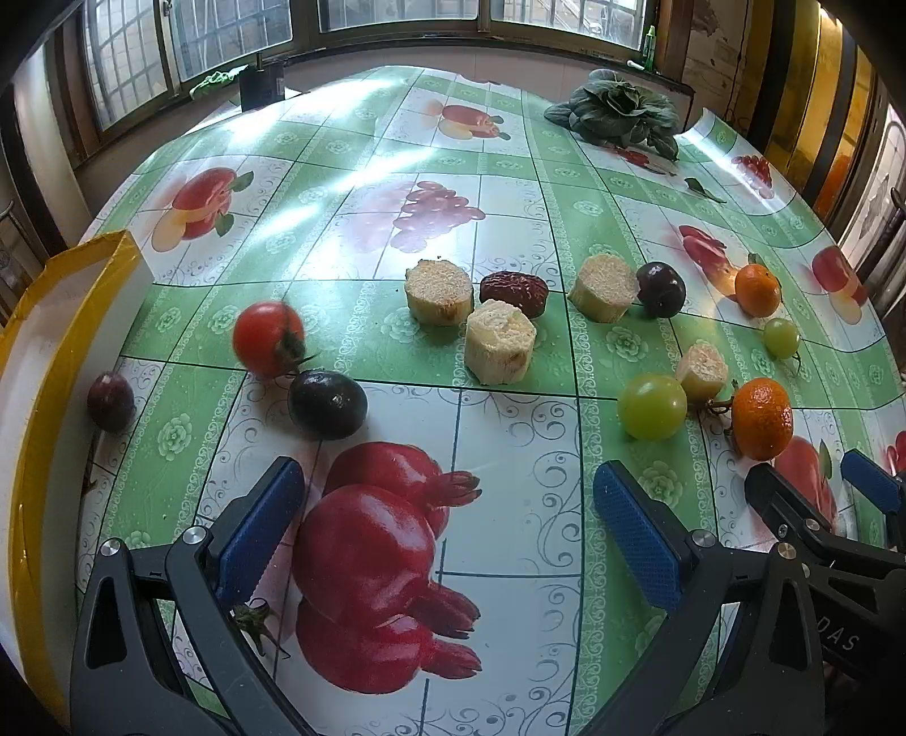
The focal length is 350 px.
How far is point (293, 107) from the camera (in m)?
0.254
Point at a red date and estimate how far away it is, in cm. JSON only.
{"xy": [514, 292], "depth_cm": 14.0}
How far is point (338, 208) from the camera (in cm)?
21.3
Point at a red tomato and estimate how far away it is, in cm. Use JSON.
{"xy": [269, 338], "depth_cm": 12.1}
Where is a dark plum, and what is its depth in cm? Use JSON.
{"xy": [327, 404], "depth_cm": 11.0}
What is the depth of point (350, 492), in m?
0.110
